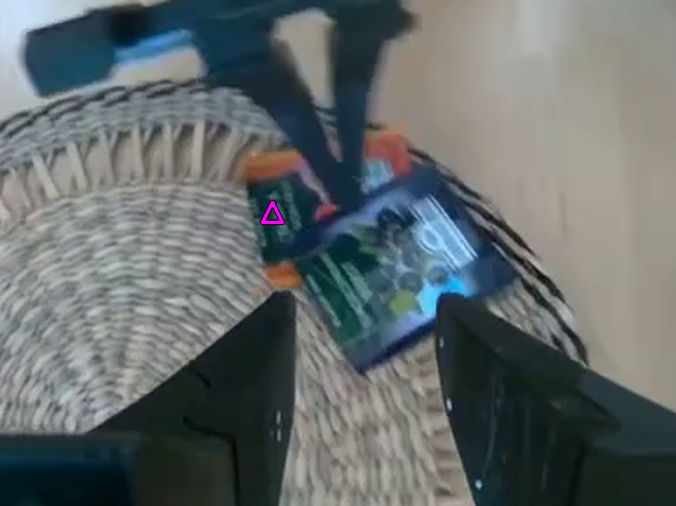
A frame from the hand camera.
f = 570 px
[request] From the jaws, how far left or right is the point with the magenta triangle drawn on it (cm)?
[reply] Left 2.6 cm
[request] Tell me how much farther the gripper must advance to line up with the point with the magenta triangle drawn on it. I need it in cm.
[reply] 14.3 cm
